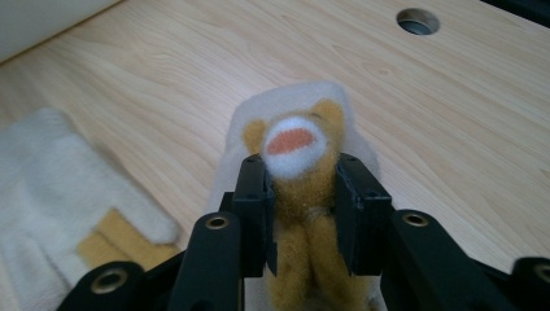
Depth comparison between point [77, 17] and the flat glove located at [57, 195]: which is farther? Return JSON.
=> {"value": "point [77, 17]"}
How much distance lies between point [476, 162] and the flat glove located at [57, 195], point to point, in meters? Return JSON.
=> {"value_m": 0.331}
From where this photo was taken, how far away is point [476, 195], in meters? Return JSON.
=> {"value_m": 0.223}
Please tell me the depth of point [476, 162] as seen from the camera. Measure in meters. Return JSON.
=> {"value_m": 0.237}
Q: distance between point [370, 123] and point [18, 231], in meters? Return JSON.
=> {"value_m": 0.291}
